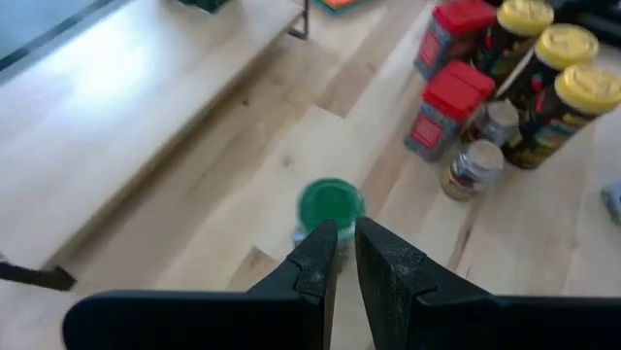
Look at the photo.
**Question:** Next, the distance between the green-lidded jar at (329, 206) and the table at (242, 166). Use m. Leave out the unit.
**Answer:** 0.165

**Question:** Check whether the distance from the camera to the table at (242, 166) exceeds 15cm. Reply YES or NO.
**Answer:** YES.

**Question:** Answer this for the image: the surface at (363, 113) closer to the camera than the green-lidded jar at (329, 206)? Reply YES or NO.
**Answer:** NO.

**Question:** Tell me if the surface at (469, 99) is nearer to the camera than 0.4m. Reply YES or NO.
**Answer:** YES.

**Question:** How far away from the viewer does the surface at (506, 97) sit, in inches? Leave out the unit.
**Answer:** 13.8

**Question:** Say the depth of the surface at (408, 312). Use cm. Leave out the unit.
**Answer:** 6.1

